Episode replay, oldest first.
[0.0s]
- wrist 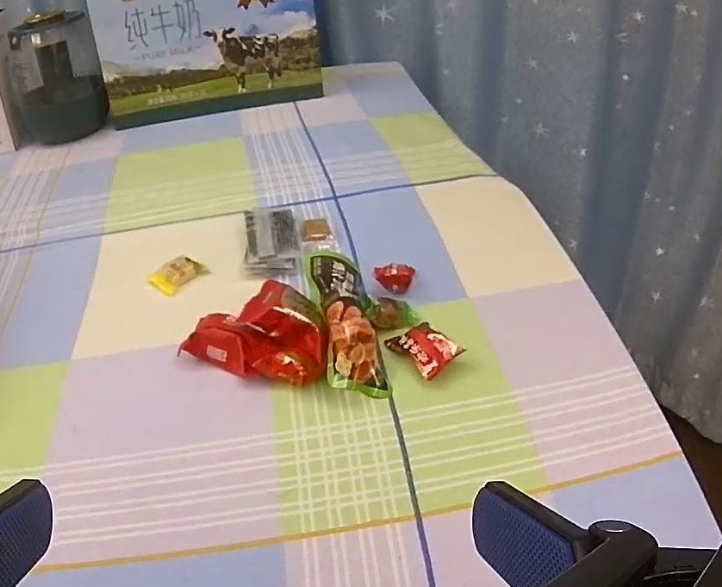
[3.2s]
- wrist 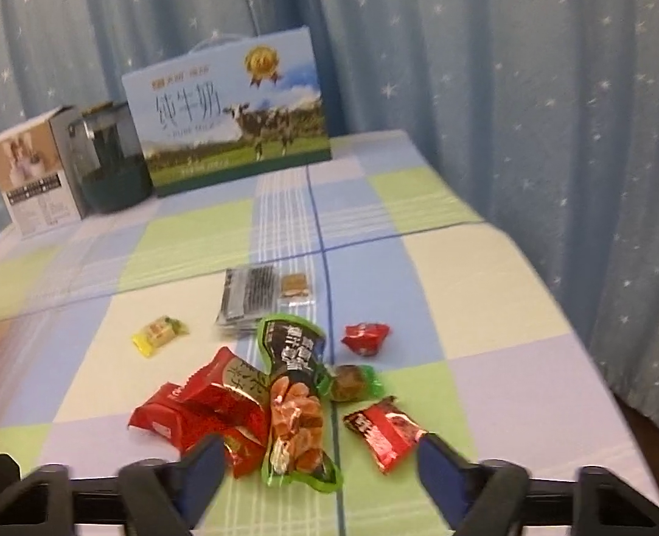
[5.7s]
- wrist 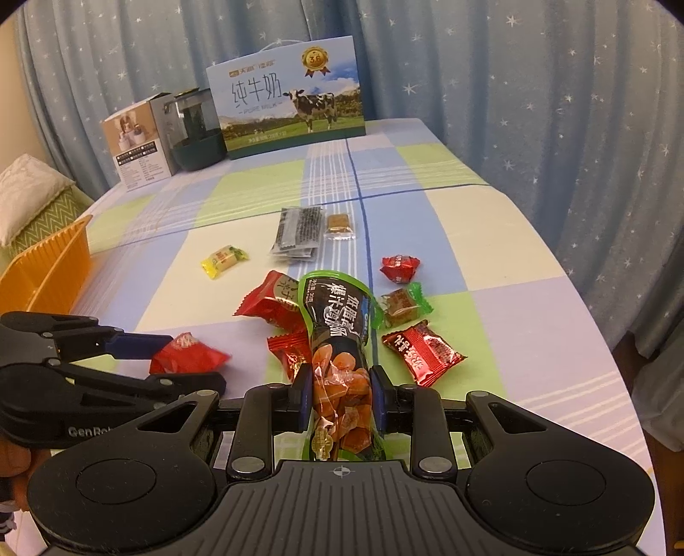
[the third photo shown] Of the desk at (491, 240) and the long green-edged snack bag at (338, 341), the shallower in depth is the long green-edged snack bag.
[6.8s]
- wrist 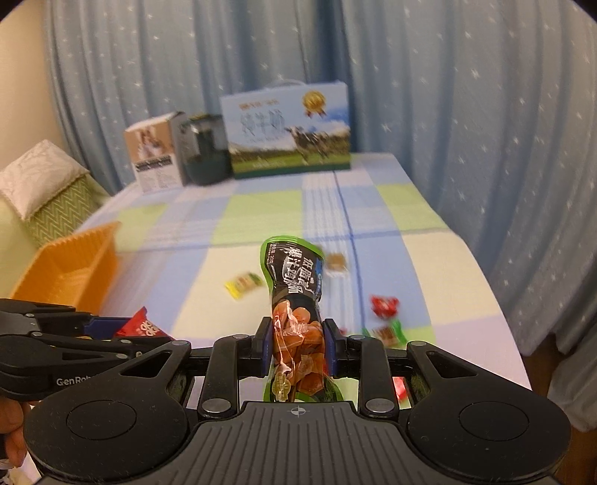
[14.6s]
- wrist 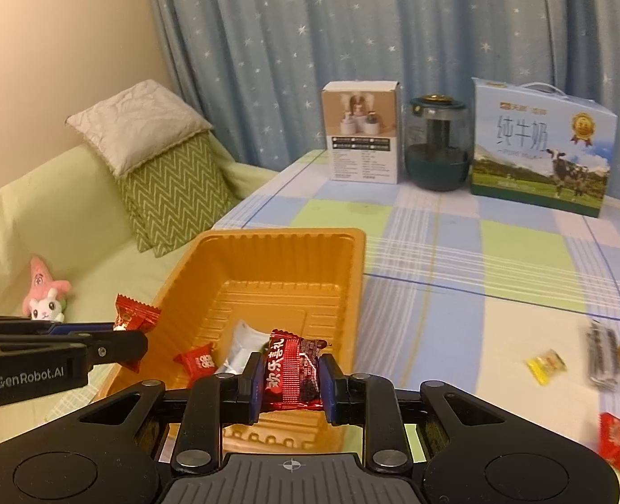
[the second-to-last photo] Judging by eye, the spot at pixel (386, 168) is 612 mm from the camera.
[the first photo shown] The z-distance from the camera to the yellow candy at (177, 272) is 500 mm.
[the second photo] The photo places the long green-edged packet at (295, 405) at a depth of 238 mm.
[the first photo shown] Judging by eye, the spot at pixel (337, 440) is 376 mm from the camera.
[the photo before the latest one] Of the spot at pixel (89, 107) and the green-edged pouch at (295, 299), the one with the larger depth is the spot at pixel (89, 107).
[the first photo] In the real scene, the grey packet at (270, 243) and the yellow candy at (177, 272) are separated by 77 mm, point to point.
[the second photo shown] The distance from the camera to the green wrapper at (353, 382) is 268 mm.
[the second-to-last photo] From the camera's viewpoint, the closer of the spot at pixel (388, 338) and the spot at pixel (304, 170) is the spot at pixel (388, 338).
